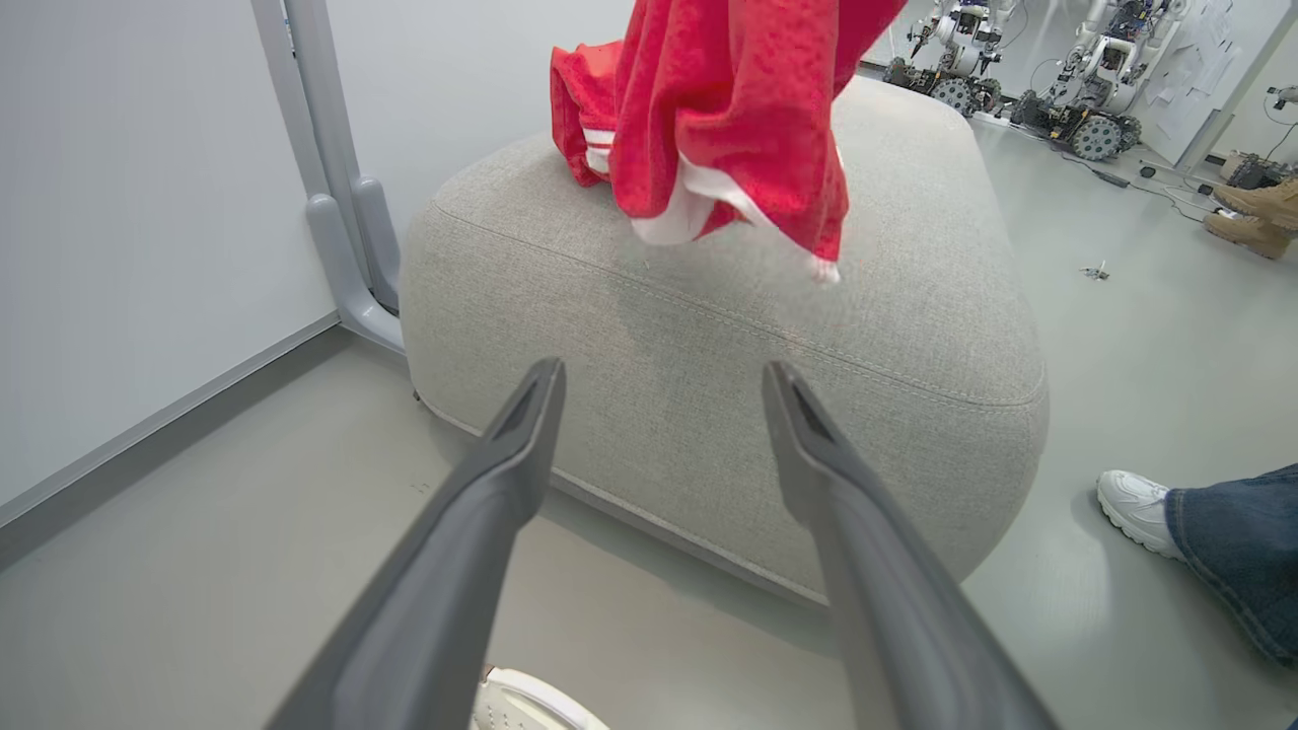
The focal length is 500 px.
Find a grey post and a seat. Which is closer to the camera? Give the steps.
Grey post: pixel (336, 204), depth ~ 59.3 cm
Seat: pixel (711, 336), depth ~ 34.4 cm
Depths: 34.4 < 59.3
Answer: seat
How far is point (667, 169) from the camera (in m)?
0.265
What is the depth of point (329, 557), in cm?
48.5
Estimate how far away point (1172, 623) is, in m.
0.544
